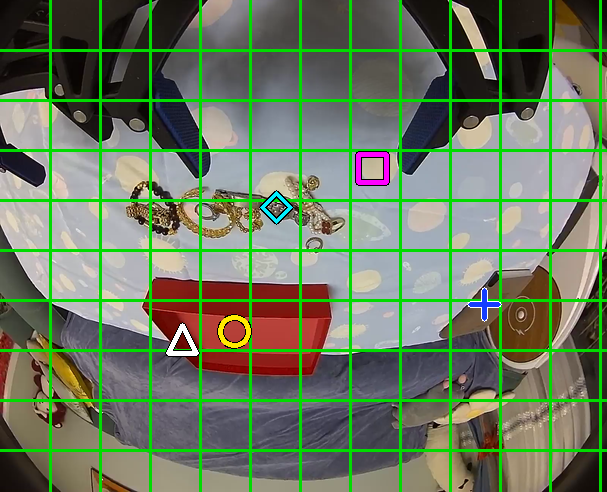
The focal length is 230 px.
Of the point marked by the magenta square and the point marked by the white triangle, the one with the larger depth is the point marked by the white triangle.
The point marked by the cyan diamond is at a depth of 21.0cm.
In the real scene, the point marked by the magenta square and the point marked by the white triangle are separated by 39.5cm, point to point.
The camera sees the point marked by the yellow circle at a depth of 37.0cm.
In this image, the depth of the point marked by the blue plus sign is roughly 33.9cm.
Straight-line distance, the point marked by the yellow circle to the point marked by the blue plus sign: 47.2cm.
